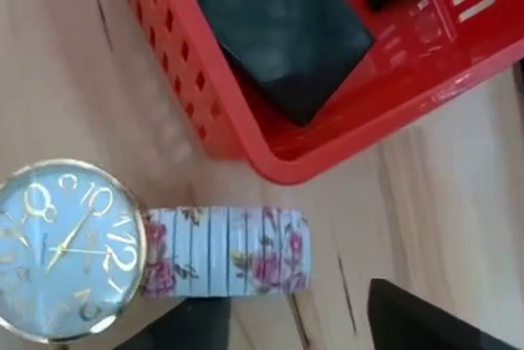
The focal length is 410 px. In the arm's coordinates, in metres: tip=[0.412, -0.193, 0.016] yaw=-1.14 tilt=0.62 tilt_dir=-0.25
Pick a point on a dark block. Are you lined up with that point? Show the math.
Dark block: at (288, 50)
Spot straight below the gripper: (259, 289)
Gap right in the image ≈ -0.005 m (measured in the arm's xy plane; from this camera angle, the point appears right of the landing spot)
Gap up in the image ≈ 0.068 m
Image right, in the arm's axes = (cos(yaw), sin(yaw)) = (cos(-1.14), sin(-1.14)) = (0.418, -0.909)
Image up, in the arm's axes = (-sin(yaw), cos(yaw)) = (0.909, 0.418)
Move = gap right × image right + gap up × image up = -0.005 × (0.418, -0.909) + 0.068 × (0.909, 0.418) = (0.060, 0.033) m
Goal = tip + move = (0.412, -0.193) + (0.060, 0.033) = (0.472, -0.160) m
Distance to move = √(0.060² + 0.033²) = 0.068 m
Lined up (within 0.02 m)? 0.068 ≥ 0.02, so no
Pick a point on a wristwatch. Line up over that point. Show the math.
Wristwatch: at (117, 264)
Spot straight below the gripper: (259, 289)
Gap right in the image ≈ -0.047 m
Gap up in the image ≈ 0.007 m
Image right, in the arm's axes = (cos(yaw), sin(yaw)) = (cos(-1.14), sin(-1.14)) = (0.418, -0.909)
Image up, in the arm's axes = (-sin(yaw), cos(yaw)) = (0.909, 0.418)
Move = gap right × image right + gap up × image up = -0.047 × (0.418, -0.909) + 0.007 × (0.909, 0.418) = (-0.013, 0.046) m
Goal = tip + move = (0.412, -0.193) + (-0.013, 0.046) = (0.399, -0.147) m
Distance to move = √((-0.013)² + 0.046²) = 0.048 m
Already lined up (within 0.02 m)? 0.048 ≥ 0.02, so no
